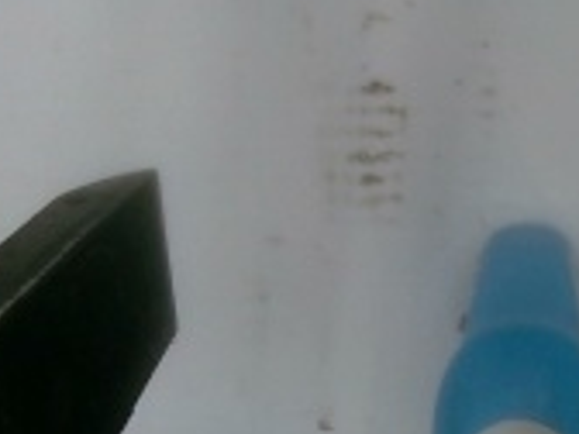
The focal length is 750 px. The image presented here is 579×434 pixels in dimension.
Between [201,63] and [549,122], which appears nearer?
[549,122]

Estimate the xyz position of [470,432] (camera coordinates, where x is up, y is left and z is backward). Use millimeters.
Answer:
(-56, -47, -192)

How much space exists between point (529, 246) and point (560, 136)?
0.058 meters

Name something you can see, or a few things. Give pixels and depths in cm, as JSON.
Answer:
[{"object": "bottle", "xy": [525, 394], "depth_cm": 19.3}]

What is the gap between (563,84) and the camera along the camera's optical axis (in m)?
0.331

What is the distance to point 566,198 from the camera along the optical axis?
0.341 metres

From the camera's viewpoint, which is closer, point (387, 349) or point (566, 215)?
point (566, 215)

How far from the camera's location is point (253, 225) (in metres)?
0.395

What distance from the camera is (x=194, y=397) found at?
42.4 cm

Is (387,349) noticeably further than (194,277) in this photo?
No

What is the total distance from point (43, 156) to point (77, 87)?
0.044m

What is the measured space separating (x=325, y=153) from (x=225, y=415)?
0.155 metres

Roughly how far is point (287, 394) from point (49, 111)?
0.198 meters

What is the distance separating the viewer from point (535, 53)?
1.093ft

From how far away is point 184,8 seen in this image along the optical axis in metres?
0.385

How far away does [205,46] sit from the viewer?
1.264ft

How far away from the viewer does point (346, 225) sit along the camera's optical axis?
0.378 metres

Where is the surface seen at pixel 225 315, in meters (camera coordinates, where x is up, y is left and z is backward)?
(-0.052, 0.032, -0.409)
